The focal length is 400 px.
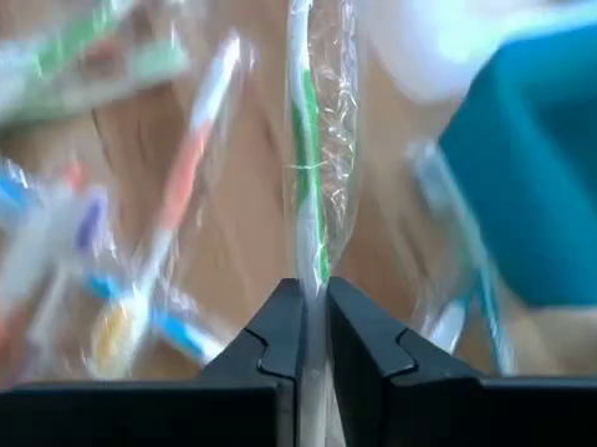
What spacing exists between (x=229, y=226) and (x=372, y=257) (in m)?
0.071

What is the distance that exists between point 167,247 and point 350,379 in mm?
122

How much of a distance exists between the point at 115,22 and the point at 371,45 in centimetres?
14.7

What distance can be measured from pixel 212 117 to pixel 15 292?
11.9 centimetres

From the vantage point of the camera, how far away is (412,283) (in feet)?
0.659

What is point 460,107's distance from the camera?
0.677 feet

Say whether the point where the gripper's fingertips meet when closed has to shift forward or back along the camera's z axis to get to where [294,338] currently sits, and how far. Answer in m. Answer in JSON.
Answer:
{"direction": "back", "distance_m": 0.039}

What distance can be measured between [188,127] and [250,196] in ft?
0.162

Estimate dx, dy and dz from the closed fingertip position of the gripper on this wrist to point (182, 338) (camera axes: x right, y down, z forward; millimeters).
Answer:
(-52, 28, 52)

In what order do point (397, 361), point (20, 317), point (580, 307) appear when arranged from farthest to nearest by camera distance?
point (580, 307)
point (20, 317)
point (397, 361)

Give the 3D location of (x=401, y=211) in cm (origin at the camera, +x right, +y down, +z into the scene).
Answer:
(5.4, -0.6, 21.5)

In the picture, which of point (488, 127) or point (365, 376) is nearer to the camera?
point (365, 376)

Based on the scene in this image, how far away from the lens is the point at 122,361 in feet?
0.480

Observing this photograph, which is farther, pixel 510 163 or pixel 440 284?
pixel 440 284

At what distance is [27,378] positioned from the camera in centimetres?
14.5

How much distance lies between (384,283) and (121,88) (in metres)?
0.165

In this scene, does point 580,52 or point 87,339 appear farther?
point 580,52

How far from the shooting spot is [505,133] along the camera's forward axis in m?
0.179

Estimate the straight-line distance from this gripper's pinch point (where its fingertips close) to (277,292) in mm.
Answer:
19

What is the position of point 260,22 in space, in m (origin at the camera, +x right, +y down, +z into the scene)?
(-0.023, -0.122, 0.243)

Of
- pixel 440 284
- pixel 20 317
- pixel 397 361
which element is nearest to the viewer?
pixel 397 361

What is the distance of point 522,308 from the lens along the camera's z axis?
0.209 metres

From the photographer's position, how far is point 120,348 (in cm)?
14.7

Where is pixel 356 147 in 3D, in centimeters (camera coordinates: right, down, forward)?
(3.1, -4.2, 22.2)

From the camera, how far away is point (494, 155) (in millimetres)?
189

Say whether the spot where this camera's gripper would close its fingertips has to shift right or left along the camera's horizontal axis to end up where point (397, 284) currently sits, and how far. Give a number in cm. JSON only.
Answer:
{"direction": "right", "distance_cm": 4.2}

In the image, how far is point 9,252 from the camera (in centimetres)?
15.7
